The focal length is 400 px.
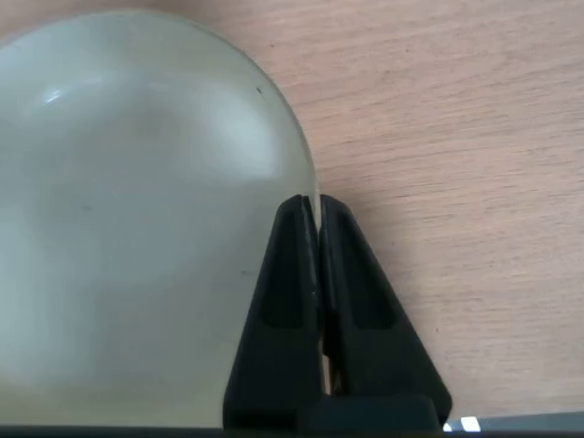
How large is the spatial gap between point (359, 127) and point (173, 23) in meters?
0.08

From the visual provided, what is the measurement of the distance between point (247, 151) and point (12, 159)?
9.4 centimetres

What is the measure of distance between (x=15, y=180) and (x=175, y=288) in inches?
3.07

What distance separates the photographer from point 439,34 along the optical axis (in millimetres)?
170

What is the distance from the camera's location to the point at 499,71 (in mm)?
164

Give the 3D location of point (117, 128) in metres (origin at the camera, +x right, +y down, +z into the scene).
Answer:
(-0.069, -0.036, 0.154)

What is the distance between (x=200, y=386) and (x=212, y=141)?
9.2cm

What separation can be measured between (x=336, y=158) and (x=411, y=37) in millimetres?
63

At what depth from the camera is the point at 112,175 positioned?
0.512 ft

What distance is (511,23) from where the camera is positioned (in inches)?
6.61

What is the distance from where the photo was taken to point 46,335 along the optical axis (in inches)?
6.09

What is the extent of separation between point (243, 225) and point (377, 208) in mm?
53

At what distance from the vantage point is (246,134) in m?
0.15

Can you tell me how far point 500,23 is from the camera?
0.553 feet

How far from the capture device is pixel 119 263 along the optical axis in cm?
15.6

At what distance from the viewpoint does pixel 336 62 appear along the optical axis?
0.17 meters

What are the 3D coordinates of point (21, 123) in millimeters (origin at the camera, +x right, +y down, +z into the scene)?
(-106, -38, 153)

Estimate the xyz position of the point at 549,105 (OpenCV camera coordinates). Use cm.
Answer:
(10.2, -4.5, 15.9)
